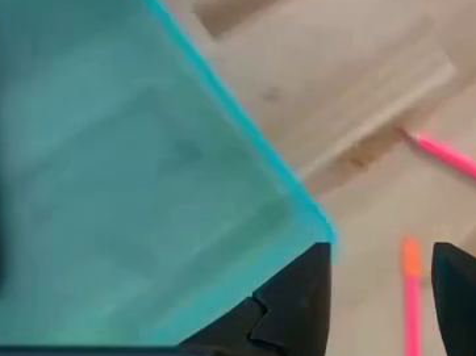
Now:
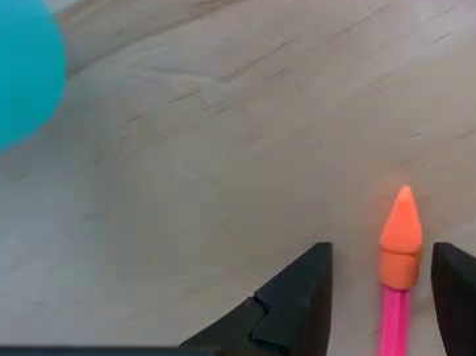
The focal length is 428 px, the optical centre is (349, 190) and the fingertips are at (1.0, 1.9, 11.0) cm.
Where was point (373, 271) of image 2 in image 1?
[399, 271]
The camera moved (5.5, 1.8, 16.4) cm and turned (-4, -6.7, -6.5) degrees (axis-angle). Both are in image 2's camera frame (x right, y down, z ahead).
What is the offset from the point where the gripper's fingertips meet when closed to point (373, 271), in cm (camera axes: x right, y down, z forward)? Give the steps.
Match in image 1: (399, 271)
Lens distortion: small
Without the rotation = (399, 271) rotated by (4, 6.7, 6.5) degrees = (442, 250)
Shift in x = 442 - 373 = 69 px
Pixels from centre = 442 - 349 = 93 px
Depth = (focal length * move right - pixels from centre * move ahead) / shift = (428 * 5.5 - 93 * 16.4) / 69 = (2354 - 1525.2) / 69 = 828.8 / 69 = 12.0 cm
Right of the camera = (x - centre x) * depth / focal length = (373 - 349) * 12.0 / 428 = 0.7 cm
Down from the camera = (y - centre y) * depth / focal length = (271 - 190) * 12.0 / 428 = 2.3 cm
From the fingertips = (right, down, depth) - fingertips = (0.7, 2.3, 12.0) - (1.0, 1.9, 11.0) = (-0.3, 0.4, 1.0) cm
Between the fingers? maybe
